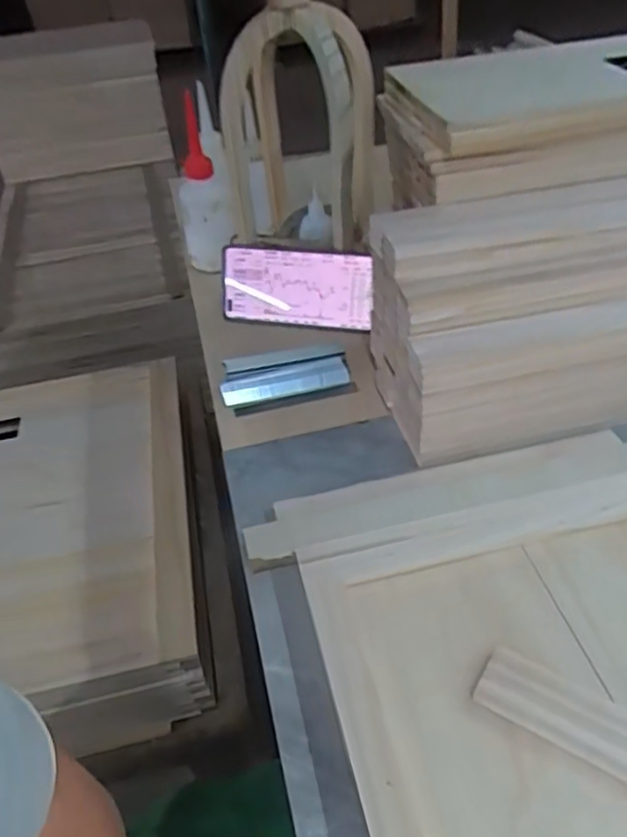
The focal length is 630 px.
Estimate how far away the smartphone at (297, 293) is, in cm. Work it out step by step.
Edges: (222, 280), (372, 294)
True size across the view ≈ 15.4 cm
Size in the image = sqrt((372 - 222)^2 + (294 - 280)^2) = 151 px
Distance from the camera = focal length * true size / size in the image = 630 * 15.4 / 151 = 64.3 cm
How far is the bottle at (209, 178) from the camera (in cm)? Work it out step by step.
Edges: (186, 90), (214, 272)
True size across the view ≈ 20.4 cm
Size in the image = sqrt((214 - 186)^2 + (272 - 90)^2) = 184 px
Distance from the camera = focal length * true size / size in the image = 630 * 20.4 / 184 = 69.8 cm
